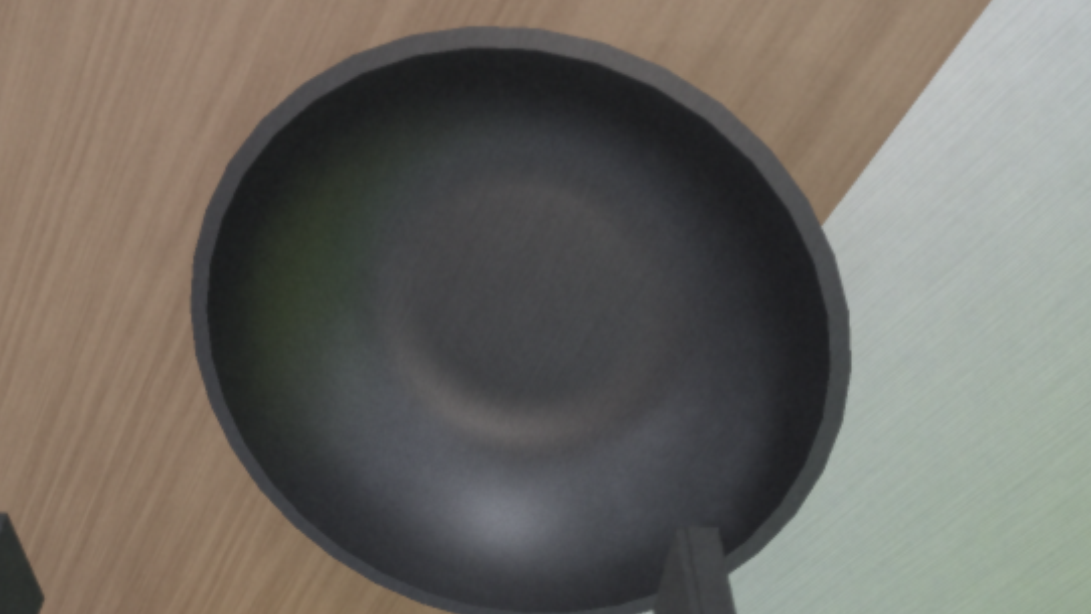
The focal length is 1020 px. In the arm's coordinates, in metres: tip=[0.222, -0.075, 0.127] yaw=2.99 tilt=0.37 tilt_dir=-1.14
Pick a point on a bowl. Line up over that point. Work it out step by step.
Bowl: at (518, 323)
Where the gripper would land: (497, 248)
Error right in the image ≈ 0.004 m
Error up in the image ≈ -0.015 m
Image right, in the arm's axes = (cos(yaw), sin(yaw)) = (cos(2.99), sin(2.99)) = (-0.989, 0.151)
Image up, in the arm's axes = (-sin(yaw), cos(yaw)) = (-0.151, -0.989)
Move = error right * image right + error up * image up = 0.004 * (-0.989, 0.151) + (-0.015) * (-0.151, -0.989) = (-0.002, 0.015) m
New position = tip + move = (0.222, -0.075) + (-0.002, 0.015) = (0.220, -0.060) m
Distance to move = sqrt((-0.002)^2 + 0.015^2) = 0.015 m
Lined up before moving (within 0.02 m)? 0.015 < 0.02, so yes
